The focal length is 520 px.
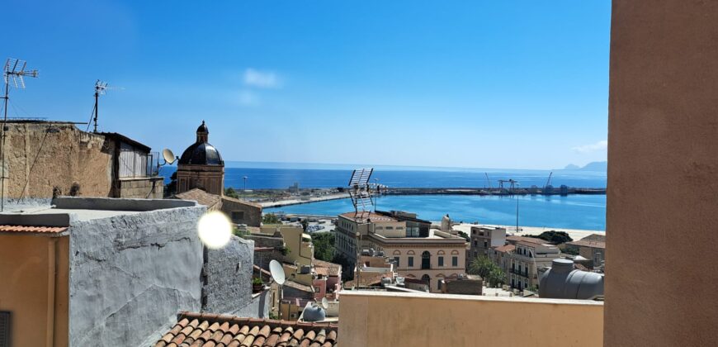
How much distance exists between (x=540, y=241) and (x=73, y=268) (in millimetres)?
53071

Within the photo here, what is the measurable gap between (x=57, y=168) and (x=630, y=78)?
1326 cm

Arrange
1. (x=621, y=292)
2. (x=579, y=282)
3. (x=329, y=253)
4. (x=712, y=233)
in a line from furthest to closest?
(x=329, y=253) > (x=579, y=282) > (x=621, y=292) > (x=712, y=233)

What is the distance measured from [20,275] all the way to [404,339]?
3030 millimetres

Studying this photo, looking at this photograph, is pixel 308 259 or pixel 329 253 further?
pixel 329 253

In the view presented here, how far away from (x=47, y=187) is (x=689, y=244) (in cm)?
1330

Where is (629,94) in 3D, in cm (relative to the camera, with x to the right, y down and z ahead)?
(116, -34, 225)

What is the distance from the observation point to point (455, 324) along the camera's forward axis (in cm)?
405

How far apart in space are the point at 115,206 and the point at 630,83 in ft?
19.1

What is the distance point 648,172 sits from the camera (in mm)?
2107

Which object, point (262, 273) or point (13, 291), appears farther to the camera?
point (262, 273)

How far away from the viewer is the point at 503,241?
55219 mm

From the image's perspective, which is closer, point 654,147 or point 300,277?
point 654,147

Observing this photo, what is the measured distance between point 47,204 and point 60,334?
870 cm

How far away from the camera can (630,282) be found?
2197 millimetres

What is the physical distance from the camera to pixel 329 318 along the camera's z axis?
1432 centimetres

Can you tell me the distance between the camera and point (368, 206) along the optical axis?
33.0ft

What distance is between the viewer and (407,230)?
42219 millimetres

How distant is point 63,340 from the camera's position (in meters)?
4.03

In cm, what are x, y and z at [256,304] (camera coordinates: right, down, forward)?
(-150, 191, 767)

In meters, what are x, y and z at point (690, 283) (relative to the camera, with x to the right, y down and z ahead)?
(1.20, 0.40, 1.90)

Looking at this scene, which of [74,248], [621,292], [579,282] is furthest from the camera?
[579,282]

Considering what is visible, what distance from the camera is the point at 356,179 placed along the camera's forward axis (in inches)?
385
